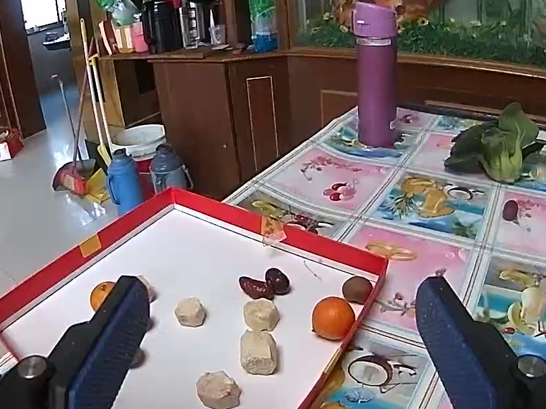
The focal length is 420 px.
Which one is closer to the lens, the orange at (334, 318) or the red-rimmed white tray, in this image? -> orange
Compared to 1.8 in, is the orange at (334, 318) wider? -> nope
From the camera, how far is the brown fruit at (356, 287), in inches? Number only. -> 13
